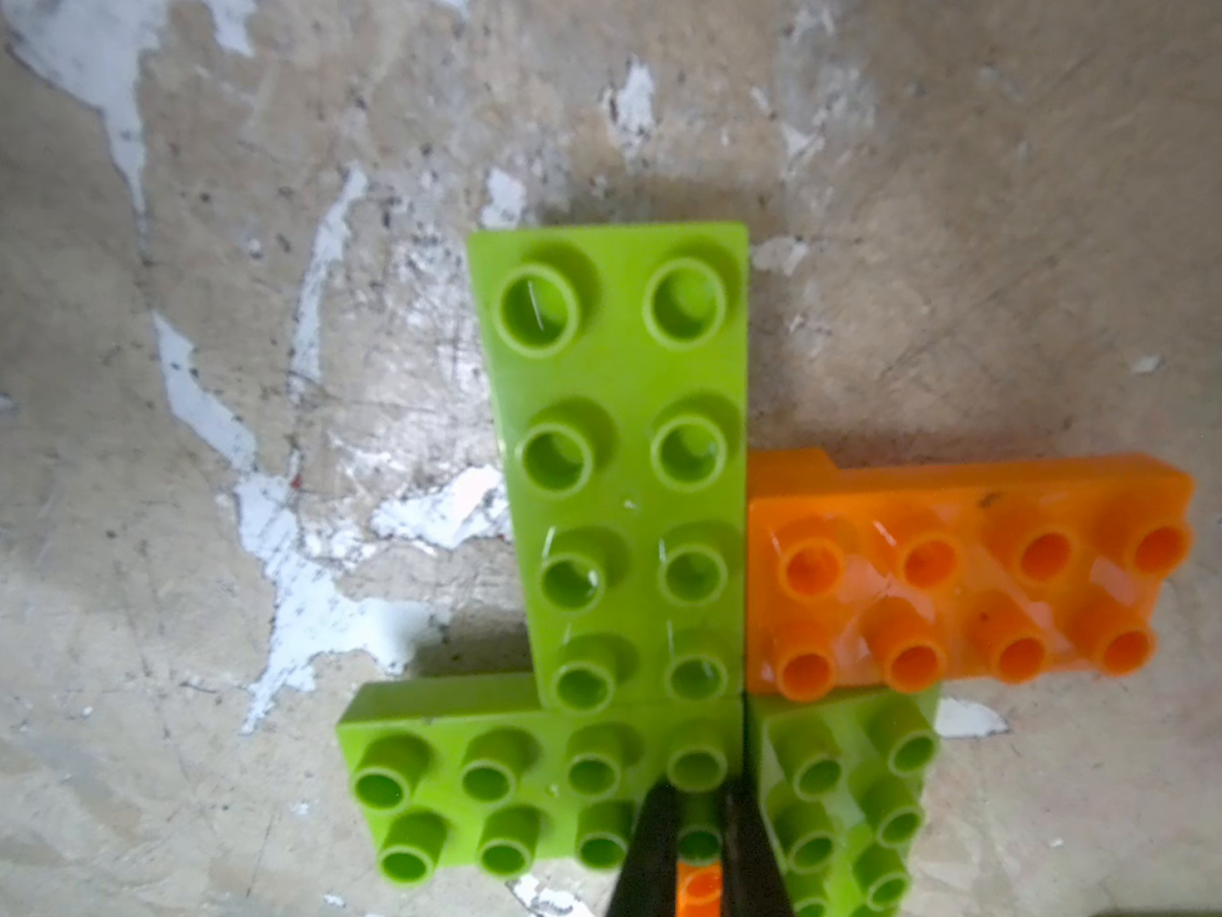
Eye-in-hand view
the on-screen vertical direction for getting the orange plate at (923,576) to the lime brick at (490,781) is down
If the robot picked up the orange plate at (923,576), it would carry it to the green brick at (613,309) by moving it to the left in the frame.
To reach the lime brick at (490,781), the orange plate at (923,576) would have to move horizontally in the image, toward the left.
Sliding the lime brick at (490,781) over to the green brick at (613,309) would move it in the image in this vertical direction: up.
